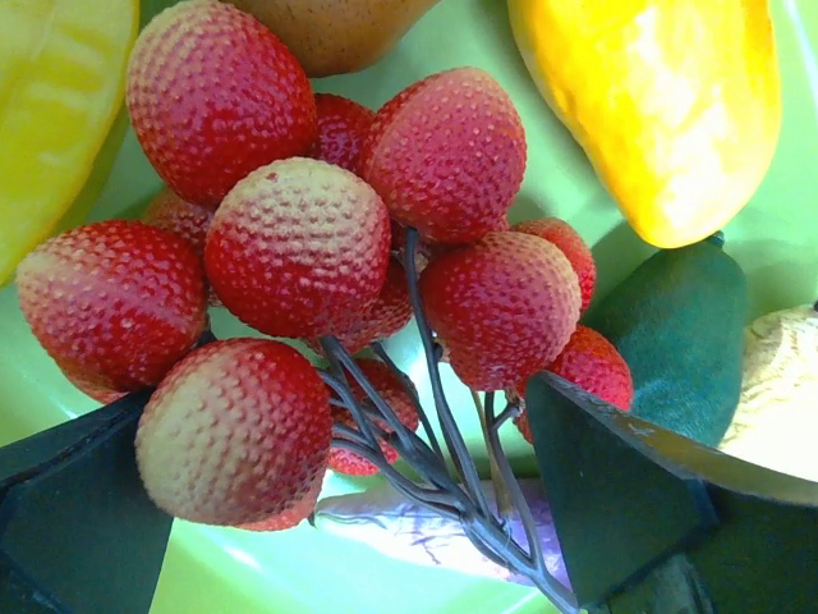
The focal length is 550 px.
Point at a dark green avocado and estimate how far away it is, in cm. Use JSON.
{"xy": [670, 316], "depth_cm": 17.2}
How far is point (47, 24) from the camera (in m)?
0.100
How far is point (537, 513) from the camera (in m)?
0.200
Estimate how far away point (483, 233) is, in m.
0.122
